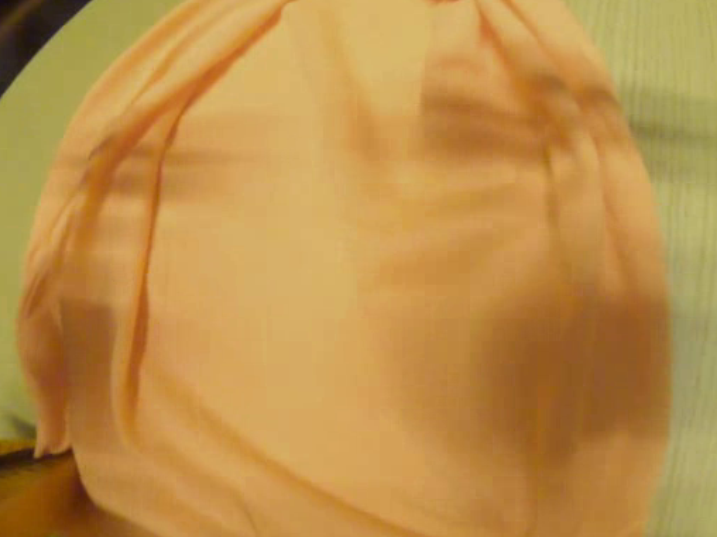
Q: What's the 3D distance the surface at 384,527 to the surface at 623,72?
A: About 18.4 cm.
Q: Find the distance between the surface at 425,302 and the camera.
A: About 12.1 cm.
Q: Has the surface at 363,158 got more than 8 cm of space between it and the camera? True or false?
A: True.
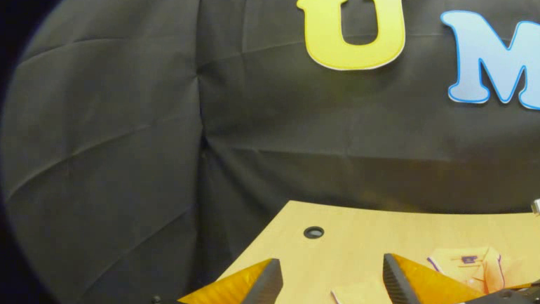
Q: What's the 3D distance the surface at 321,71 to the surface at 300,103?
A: About 13.4 cm.
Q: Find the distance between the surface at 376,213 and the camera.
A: About 60.1 cm.
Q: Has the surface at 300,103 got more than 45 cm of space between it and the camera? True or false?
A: True.
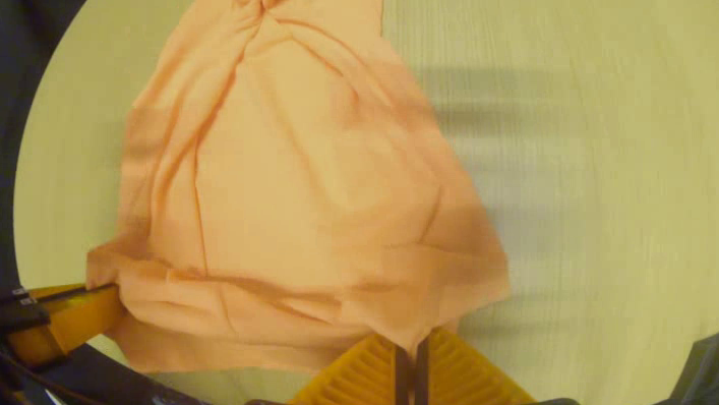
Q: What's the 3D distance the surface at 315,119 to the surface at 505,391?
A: About 18.0 cm.
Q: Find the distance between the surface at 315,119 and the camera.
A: About 18.9 cm.
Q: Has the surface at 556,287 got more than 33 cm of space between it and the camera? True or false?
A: False.
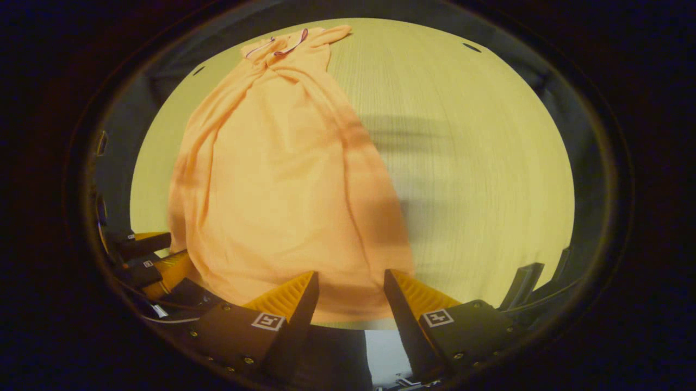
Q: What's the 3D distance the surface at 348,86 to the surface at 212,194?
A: About 19.6 cm.
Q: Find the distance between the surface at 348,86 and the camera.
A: About 15.1 cm.
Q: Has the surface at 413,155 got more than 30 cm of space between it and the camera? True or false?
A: False.
